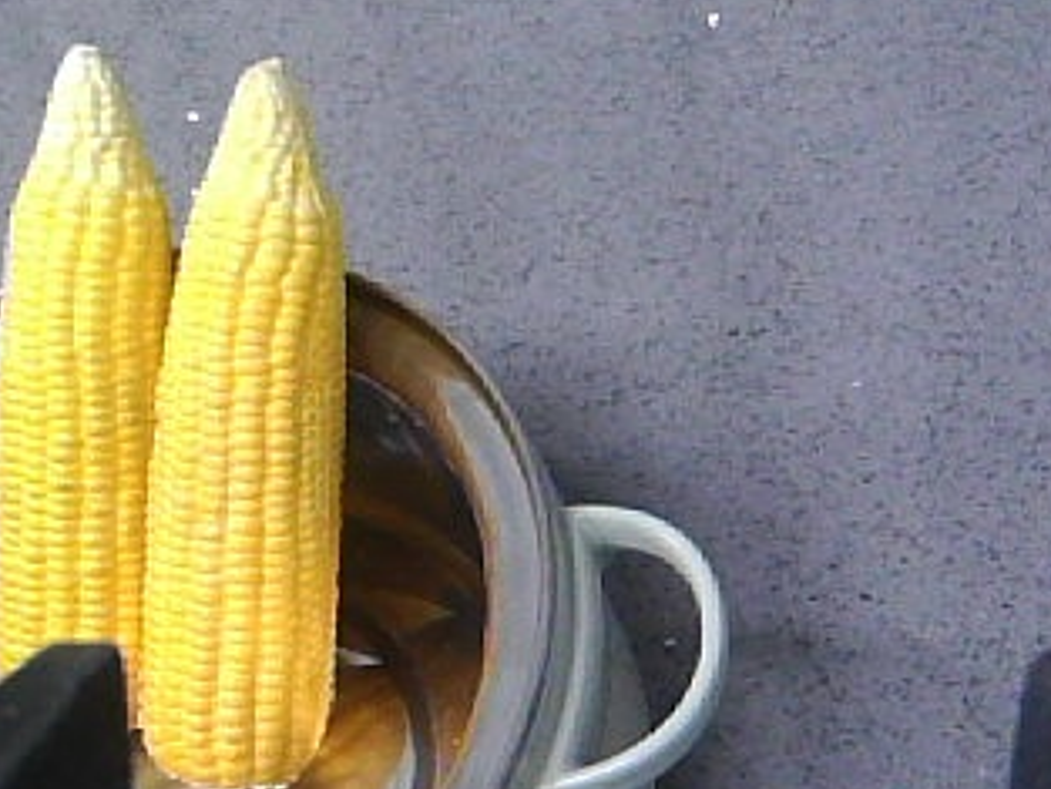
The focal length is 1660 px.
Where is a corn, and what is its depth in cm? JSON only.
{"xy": [253, 374], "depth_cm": 39.7}
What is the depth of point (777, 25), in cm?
67.3
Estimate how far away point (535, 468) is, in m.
0.387
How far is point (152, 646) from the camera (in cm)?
41.3
